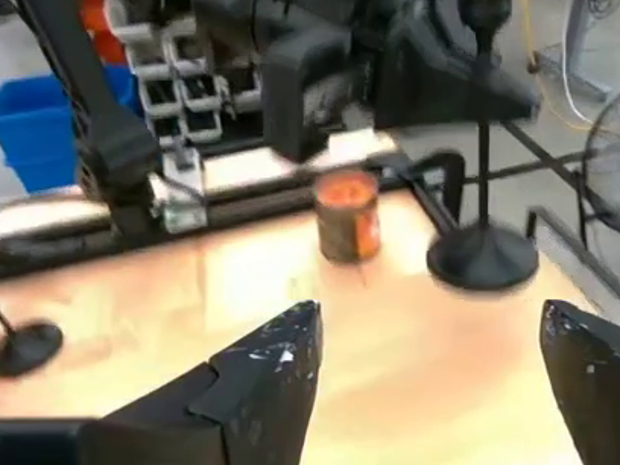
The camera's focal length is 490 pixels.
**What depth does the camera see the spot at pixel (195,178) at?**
73 cm

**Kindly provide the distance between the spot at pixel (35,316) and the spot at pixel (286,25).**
49 cm

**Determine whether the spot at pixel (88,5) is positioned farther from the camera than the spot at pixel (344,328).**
Yep

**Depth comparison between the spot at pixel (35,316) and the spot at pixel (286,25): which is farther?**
The spot at pixel (35,316)

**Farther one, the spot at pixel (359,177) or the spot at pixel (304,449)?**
The spot at pixel (359,177)

